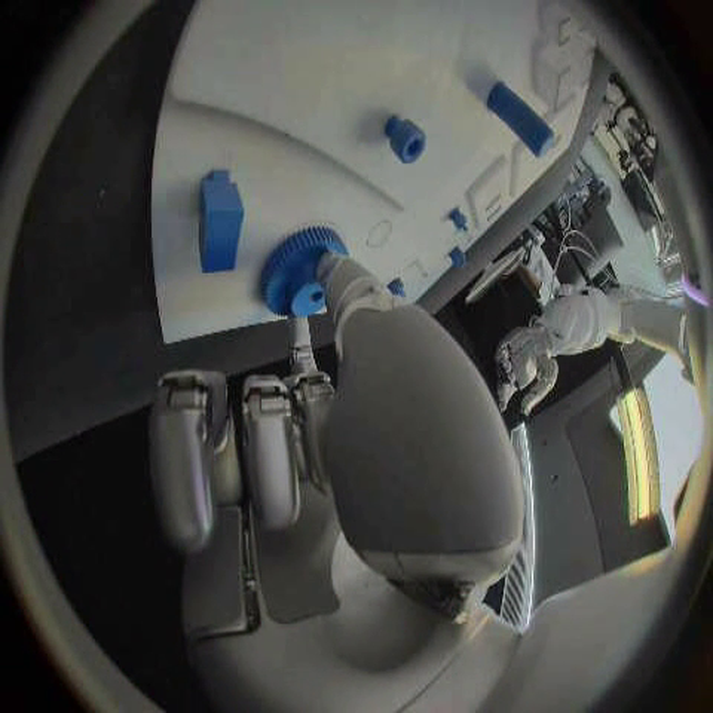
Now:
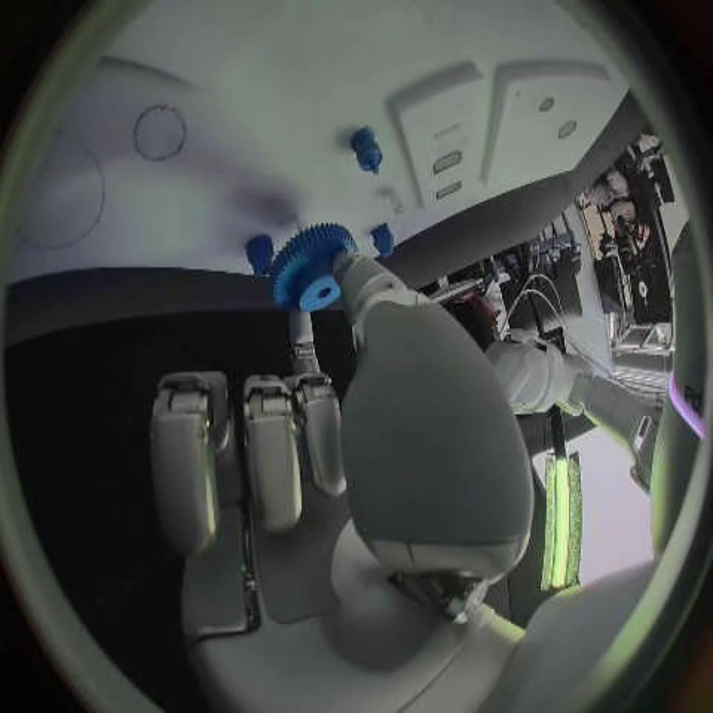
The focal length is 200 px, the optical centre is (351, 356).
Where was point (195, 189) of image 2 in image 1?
[379, 259]
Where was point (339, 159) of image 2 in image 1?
[442, 225]
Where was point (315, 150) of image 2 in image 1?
[434, 225]
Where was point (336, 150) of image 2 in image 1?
[442, 221]
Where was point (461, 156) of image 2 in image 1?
[499, 194]
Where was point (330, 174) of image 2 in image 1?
[437, 233]
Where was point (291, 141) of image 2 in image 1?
[426, 225]
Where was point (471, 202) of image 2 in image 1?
[506, 208]
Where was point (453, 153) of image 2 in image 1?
[496, 196]
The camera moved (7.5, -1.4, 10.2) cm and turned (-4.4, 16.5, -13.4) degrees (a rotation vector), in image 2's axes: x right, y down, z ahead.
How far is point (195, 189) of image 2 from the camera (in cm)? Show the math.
Match in image 1: (379, 259)
Lens distortion: too large to triangulate
Depth by eye ~ 7.1 cm
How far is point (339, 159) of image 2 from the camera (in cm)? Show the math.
Match in image 1: (442, 225)
Lens distortion: too large to triangulate
Depth by eye ~ 9.8 cm
